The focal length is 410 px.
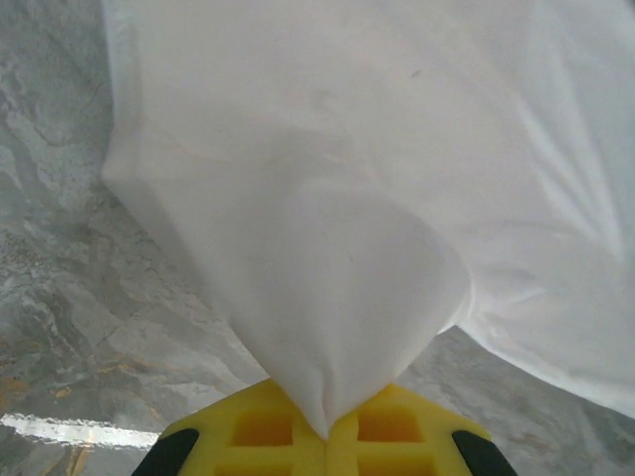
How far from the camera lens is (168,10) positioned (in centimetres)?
22.1

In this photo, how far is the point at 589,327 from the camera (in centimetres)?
31.7

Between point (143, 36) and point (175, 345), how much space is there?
0.562ft

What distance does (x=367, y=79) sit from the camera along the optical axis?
27.0cm

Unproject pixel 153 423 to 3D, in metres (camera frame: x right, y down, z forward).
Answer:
(-0.090, 0.102, 0.221)

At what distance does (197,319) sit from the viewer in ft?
0.768

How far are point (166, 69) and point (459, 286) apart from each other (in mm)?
228

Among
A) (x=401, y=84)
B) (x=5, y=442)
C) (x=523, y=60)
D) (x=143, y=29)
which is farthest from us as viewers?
(x=523, y=60)

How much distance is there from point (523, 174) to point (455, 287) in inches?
4.22

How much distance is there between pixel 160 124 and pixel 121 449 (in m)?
0.176

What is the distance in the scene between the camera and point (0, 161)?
0.613ft

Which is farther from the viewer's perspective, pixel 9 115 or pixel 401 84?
pixel 401 84

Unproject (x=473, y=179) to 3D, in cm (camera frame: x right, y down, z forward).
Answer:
(11.4, -4.3, 29.2)

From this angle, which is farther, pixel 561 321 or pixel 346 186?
pixel 561 321

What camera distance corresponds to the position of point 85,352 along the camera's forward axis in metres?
0.205

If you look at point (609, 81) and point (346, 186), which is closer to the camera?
point (346, 186)

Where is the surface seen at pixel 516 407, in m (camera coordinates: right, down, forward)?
(0.197, 0.169, 0.397)

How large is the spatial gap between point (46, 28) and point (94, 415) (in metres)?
0.196

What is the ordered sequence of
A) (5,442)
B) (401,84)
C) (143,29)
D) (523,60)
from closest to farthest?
(5,442)
(143,29)
(401,84)
(523,60)

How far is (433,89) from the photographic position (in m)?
0.287

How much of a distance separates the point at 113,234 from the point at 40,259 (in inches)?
1.35

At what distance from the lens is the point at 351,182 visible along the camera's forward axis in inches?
9.90

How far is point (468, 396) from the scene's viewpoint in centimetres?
36.0
